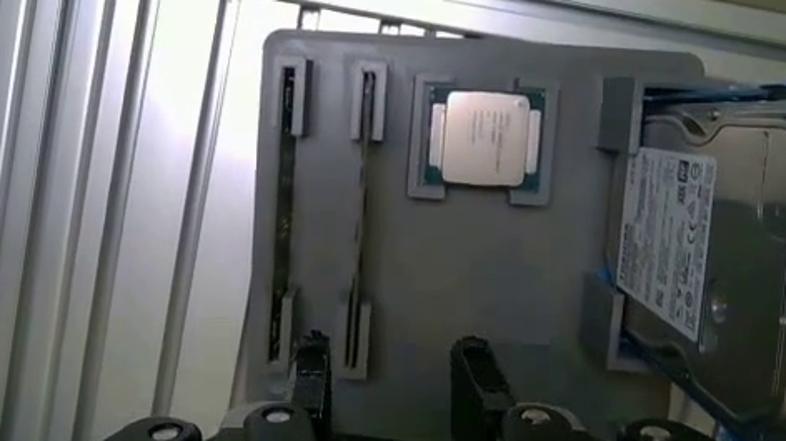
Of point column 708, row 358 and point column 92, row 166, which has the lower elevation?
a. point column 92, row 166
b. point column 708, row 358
a
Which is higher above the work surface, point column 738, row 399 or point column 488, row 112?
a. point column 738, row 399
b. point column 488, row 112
a
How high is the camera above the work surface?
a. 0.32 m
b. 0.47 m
a
